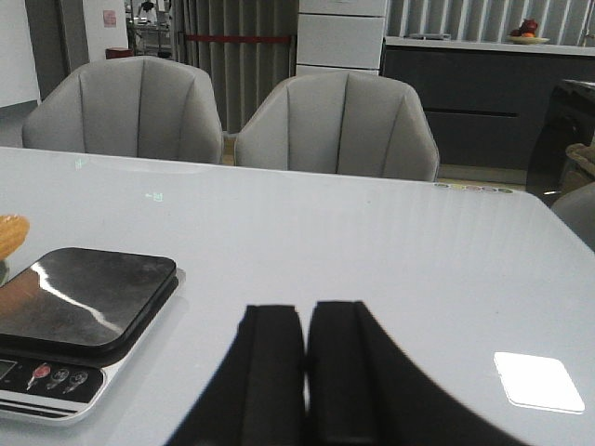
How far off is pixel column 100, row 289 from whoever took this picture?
Maybe 0.412 m.
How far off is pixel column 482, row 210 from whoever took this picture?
Maybe 0.736 m.
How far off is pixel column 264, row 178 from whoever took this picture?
Maybe 0.837 m.
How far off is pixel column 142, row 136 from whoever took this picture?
Maybe 1.210 m.
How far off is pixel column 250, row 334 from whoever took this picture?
Maybe 0.104 m.
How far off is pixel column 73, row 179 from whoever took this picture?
Maybe 0.788 m.
